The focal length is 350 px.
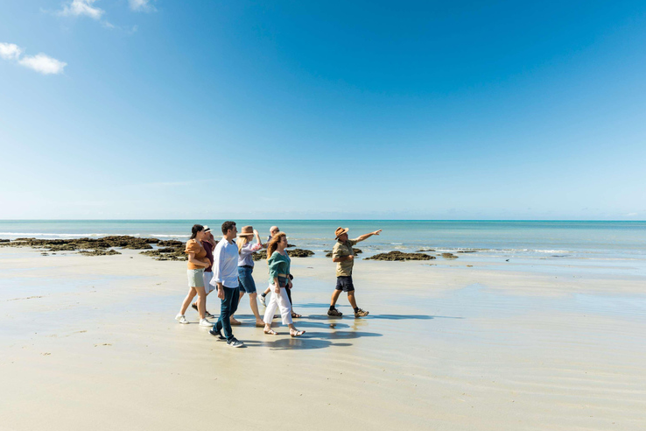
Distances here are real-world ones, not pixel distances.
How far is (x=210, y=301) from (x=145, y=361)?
12.5 feet

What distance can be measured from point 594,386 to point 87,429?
5499 mm

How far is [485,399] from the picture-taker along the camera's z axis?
3790 mm

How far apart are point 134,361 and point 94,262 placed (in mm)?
14411

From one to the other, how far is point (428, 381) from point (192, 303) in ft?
16.9

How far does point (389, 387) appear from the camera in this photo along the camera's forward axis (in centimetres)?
407

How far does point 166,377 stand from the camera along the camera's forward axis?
4.30 m

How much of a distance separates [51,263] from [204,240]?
13.5 metres

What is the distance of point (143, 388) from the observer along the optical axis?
3.99 m

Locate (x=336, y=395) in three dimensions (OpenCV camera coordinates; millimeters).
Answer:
(153, 2031, 3875)

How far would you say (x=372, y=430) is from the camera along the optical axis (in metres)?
3.21

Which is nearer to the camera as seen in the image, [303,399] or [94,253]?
[303,399]

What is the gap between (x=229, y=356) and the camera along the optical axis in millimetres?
5037

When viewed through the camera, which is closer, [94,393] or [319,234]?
[94,393]

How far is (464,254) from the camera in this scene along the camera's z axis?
73.5 feet

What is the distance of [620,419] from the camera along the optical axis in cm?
342

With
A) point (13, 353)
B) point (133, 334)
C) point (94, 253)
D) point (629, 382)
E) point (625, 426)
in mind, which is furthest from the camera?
point (94, 253)

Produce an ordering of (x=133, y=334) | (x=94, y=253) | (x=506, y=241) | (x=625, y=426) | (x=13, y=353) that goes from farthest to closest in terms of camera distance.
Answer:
1. (x=506, y=241)
2. (x=94, y=253)
3. (x=133, y=334)
4. (x=13, y=353)
5. (x=625, y=426)

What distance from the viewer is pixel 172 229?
7353 centimetres

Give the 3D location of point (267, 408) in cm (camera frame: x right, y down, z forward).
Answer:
(-58, 201, 358)

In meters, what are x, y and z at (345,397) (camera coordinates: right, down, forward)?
(0.25, 2.03, 3.84)

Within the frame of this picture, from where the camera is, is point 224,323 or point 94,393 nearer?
point 94,393

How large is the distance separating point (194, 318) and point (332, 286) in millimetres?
4873
